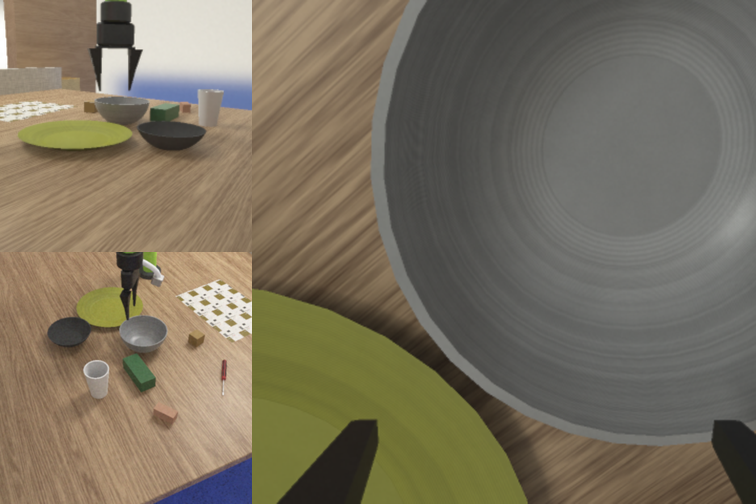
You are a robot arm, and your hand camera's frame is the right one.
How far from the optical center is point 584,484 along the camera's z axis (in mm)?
229

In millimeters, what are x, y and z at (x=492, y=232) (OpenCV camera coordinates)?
(-3, -6, 182)

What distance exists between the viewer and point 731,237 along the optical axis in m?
0.191

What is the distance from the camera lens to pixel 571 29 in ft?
0.569

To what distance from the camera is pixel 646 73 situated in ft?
0.594

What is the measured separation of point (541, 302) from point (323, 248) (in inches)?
3.04

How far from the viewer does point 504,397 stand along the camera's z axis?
151 millimetres

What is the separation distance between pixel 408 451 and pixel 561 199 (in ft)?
0.350

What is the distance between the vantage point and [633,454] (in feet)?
0.741

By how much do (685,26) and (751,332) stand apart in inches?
3.73

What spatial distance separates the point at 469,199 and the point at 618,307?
61 millimetres

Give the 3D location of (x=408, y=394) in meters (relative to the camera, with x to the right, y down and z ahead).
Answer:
(-0.032, 0.049, 0.199)

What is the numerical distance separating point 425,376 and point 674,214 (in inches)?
3.88

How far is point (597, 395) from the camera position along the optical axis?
0.167 metres

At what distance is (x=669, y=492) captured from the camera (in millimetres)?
231

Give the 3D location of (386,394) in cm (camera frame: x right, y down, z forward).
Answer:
(-4.0, 4.9, 20.1)

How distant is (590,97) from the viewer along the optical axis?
0.600 ft

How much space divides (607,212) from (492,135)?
46 millimetres
